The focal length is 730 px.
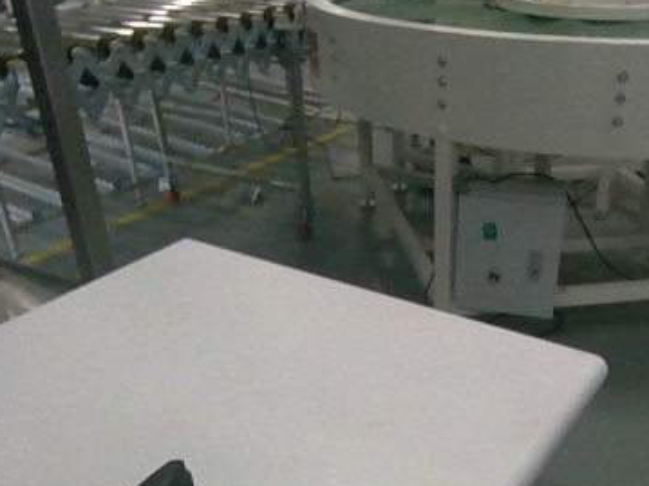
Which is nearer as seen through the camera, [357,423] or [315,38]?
[357,423]

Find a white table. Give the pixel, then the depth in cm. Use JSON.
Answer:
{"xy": [263, 396], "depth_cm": 57.4}

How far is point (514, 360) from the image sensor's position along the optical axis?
1.912 ft

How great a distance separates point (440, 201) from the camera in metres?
1.792

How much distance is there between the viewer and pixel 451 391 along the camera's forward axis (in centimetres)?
55.4

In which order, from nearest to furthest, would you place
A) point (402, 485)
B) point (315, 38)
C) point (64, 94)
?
point (402, 485), point (64, 94), point (315, 38)

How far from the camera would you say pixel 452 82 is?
5.426 ft

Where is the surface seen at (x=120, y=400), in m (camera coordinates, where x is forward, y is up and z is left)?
(0.588, -0.123, 0.157)

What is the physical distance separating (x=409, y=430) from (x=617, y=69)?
1211mm

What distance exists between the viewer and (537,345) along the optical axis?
601 mm

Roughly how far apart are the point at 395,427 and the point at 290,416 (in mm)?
80

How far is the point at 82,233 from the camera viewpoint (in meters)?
1.198

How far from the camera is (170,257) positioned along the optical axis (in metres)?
0.841

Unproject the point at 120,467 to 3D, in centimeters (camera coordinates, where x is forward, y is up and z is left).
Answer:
(51.4, -15.5, 13.9)

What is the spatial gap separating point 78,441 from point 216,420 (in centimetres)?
9.6

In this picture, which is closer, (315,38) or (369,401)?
(369,401)

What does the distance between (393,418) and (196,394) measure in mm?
160

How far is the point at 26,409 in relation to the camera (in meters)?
0.590
